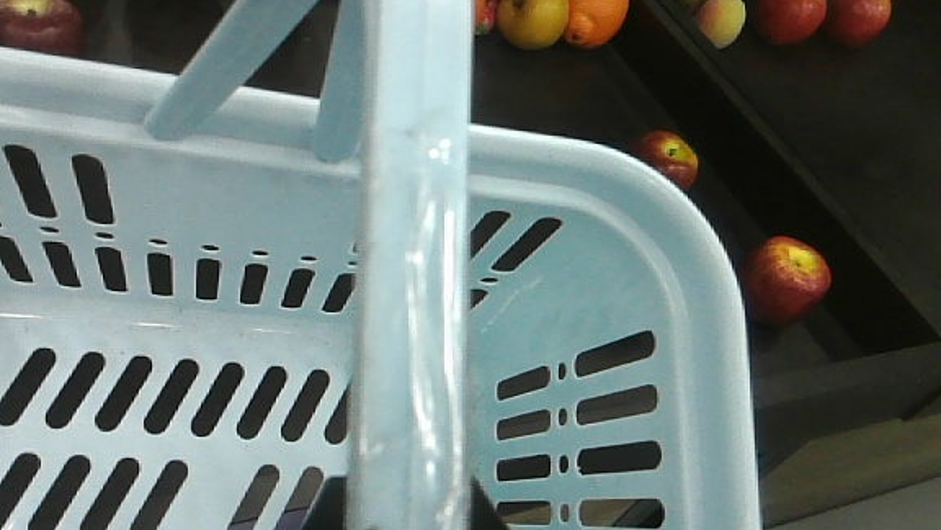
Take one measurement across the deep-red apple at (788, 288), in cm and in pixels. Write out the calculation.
Actual size: about 7.3 cm
Edges: (751, 251), (809, 309)
Size in the image = sqrt((809 - 751)^2 + (309 - 251)^2) = 82 px
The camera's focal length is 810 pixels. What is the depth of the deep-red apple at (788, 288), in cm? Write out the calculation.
Depth = focal length * actual size / size in the image = 810 * 7.3 / 82 = 72.1 cm
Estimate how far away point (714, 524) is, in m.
0.211
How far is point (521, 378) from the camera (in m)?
0.305
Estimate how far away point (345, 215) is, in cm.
24.3
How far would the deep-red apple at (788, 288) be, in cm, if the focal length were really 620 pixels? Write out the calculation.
Depth = focal length * actual size / size in the image = 620 * 7.3 / 82 = 55.2 cm
